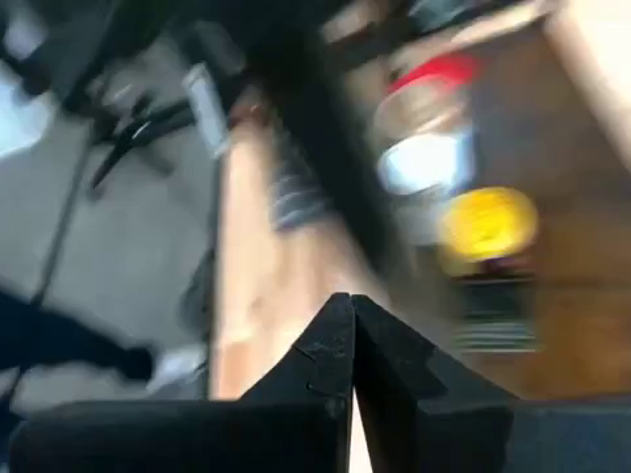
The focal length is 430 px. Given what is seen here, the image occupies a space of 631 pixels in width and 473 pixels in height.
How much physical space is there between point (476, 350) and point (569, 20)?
51.1 centimetres

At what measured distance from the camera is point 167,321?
1579 millimetres

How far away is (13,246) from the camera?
2.175 m

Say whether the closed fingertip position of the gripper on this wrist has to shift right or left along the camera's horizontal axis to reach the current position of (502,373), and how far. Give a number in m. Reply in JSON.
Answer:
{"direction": "right", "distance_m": 0.181}

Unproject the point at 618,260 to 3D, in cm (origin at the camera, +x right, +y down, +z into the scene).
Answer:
(31.6, 2.5, 44.3)

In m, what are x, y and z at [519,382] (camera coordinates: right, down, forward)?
(0.203, 0.146, 0.422)

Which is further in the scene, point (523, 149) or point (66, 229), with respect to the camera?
point (66, 229)

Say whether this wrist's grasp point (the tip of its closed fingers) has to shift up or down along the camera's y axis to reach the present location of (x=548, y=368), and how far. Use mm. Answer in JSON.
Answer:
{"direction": "down", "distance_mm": 111}

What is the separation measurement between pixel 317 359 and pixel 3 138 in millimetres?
3267

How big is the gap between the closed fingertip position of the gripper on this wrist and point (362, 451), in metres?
0.390

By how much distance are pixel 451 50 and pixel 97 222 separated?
73.18 inches

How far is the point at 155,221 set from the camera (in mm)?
1884

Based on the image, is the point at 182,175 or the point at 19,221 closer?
the point at 182,175

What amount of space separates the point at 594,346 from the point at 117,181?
2.165 m

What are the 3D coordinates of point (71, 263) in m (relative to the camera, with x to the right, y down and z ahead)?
(-1.127, 0.125, 1.943)

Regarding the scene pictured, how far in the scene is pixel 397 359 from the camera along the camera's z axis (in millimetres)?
70

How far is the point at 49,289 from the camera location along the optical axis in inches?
75.25

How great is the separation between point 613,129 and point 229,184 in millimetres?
542

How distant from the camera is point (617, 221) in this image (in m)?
0.462

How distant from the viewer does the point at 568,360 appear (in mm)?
416

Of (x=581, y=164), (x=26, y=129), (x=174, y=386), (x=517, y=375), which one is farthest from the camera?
(x=26, y=129)

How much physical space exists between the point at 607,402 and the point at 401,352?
3.9cm

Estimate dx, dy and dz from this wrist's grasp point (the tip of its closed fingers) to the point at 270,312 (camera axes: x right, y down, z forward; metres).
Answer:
(-0.069, 0.081, 0.452)

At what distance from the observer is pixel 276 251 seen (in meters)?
0.607

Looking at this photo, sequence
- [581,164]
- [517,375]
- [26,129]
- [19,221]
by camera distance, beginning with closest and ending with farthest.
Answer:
[517,375], [581,164], [19,221], [26,129]

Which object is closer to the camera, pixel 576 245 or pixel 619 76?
pixel 576 245

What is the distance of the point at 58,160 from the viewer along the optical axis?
242.7cm
